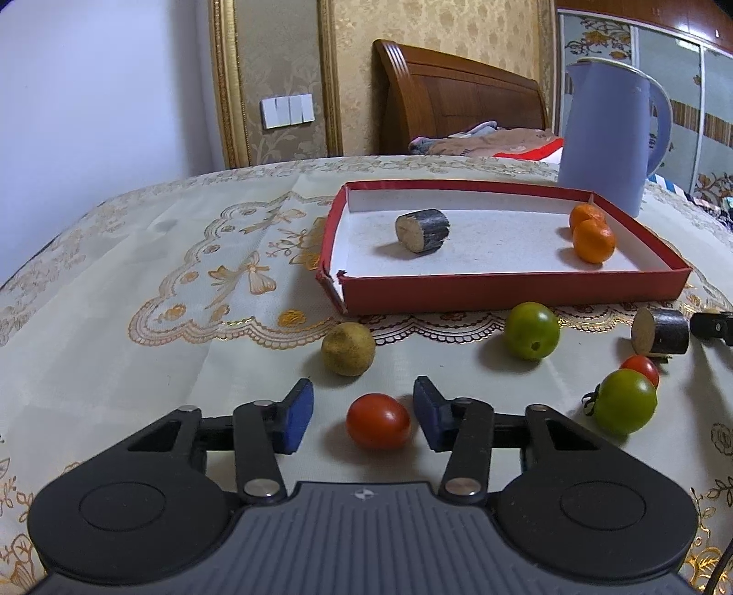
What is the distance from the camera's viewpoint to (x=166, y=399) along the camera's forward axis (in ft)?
0.557

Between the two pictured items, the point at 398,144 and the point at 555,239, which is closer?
the point at 555,239

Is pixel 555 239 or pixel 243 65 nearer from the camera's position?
pixel 555 239

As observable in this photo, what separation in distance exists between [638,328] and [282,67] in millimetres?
1035

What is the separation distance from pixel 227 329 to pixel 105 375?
9.8cm

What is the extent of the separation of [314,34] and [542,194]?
918 millimetres

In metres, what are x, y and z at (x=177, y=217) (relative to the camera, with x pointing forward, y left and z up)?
(0.416, 0.258, 0.120)

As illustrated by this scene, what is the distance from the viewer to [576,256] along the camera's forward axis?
0.280 m

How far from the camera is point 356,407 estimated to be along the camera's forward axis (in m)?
0.145

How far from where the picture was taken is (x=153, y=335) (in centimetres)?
21.7

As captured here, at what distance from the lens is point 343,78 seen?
100.5cm

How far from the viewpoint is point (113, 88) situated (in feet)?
1.854

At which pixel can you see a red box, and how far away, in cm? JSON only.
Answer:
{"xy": [513, 286], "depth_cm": 20.6}

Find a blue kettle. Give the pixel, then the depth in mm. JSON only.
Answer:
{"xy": [609, 137], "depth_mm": 349}

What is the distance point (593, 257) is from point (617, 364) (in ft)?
0.416

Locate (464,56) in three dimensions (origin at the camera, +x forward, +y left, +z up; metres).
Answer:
(1.407, -0.531, 1.304)

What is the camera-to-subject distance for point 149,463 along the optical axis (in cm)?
5.9

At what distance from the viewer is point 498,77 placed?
61.48 inches

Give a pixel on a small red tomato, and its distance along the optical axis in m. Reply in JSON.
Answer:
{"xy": [642, 366], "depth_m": 0.145}
